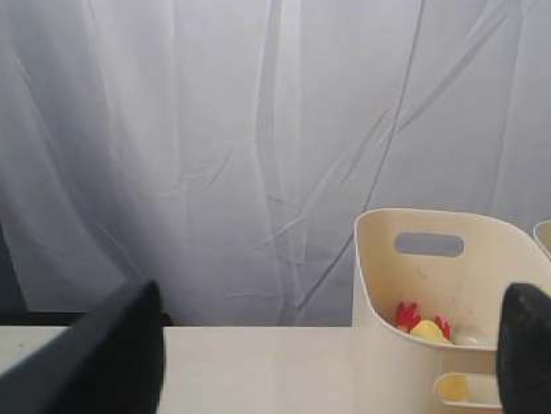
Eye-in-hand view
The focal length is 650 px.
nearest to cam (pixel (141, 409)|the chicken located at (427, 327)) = pixel (141, 409)
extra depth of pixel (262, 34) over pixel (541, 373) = 64cm
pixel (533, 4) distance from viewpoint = 72cm
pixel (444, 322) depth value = 72cm
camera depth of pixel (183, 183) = 84cm
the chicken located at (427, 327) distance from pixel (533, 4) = 40cm
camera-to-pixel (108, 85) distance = 79cm
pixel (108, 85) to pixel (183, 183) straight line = 15cm
